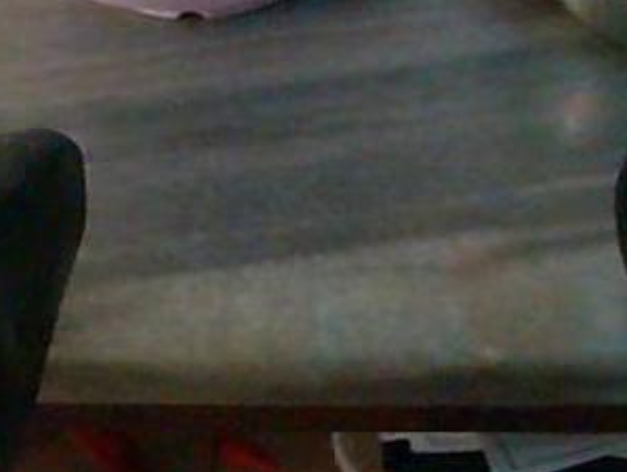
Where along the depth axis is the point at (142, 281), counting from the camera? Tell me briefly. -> The depth of the point at (142, 281) is 17.4 centimeters.
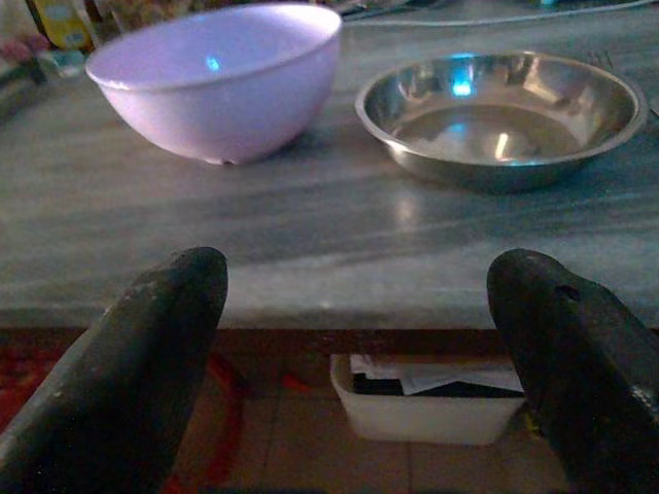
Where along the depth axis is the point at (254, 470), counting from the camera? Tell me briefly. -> The depth of the point at (254, 470) is 80.6 centimeters.
